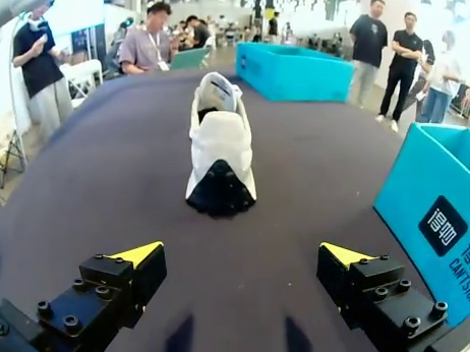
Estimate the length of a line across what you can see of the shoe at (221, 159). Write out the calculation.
True span ≈ 18.8 cm
Edge pixels: (221, 74), (221, 216)
Apparent span = 216 - 74 = 142 px
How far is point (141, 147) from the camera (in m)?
0.378
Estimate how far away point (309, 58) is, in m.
0.532
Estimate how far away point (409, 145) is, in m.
0.204
